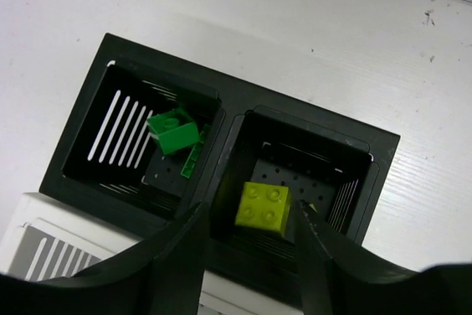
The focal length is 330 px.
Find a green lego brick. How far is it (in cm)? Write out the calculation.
Location: (265, 203)
Edge pixels: (240, 200), (288, 212)
Size in the image = √((288 − 240)² + (212 − 200)²) = 49 px
Physical size ≈ 3.5 cm
Distance = focal length × physical size / size in the image = 330 × 3.5 / 49 = 23.6 cm
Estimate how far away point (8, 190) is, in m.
0.340
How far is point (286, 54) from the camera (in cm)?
32.5
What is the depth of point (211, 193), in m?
0.187
